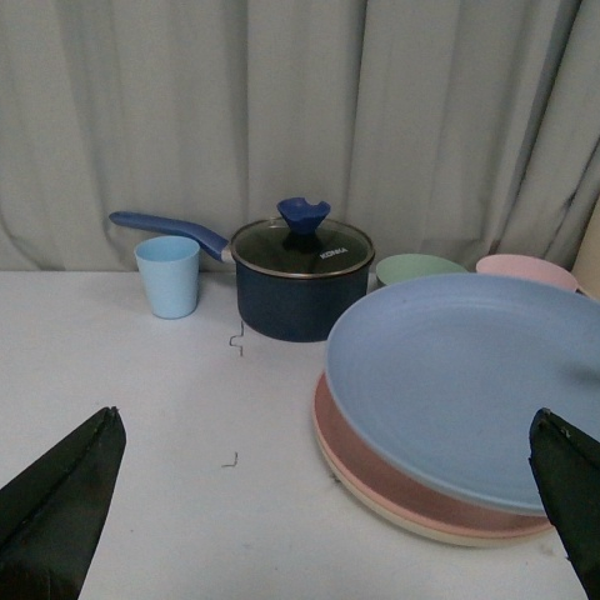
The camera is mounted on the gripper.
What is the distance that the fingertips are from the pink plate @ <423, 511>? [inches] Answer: approx. 11.6in
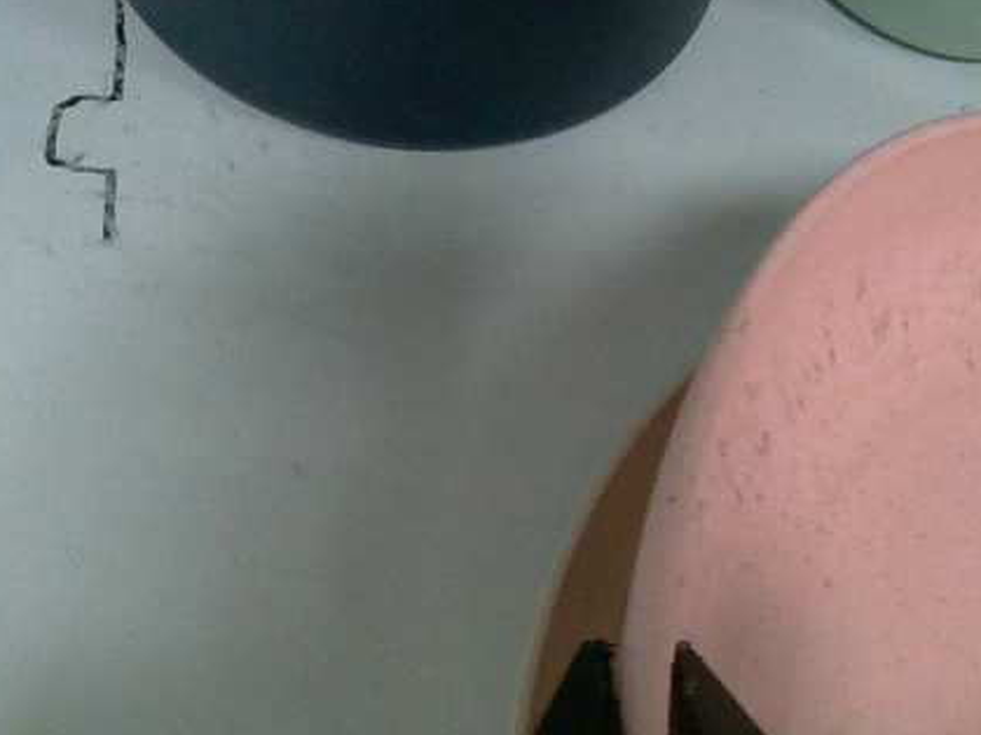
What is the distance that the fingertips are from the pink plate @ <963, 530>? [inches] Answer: approx. 3.3in
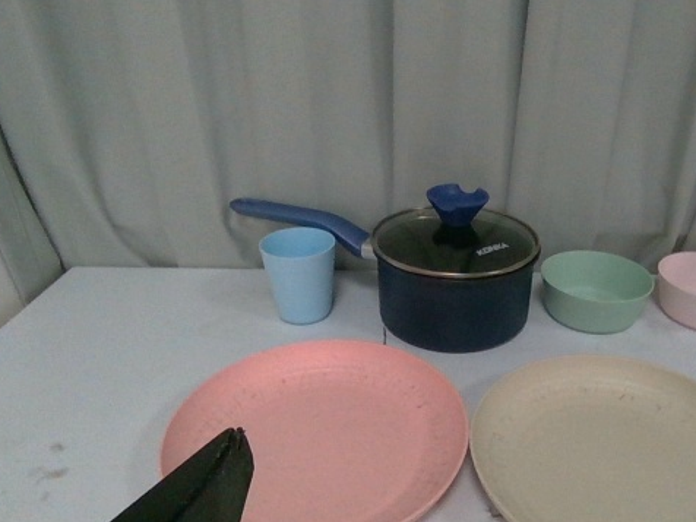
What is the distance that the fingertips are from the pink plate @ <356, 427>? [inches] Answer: approx. 15.6in
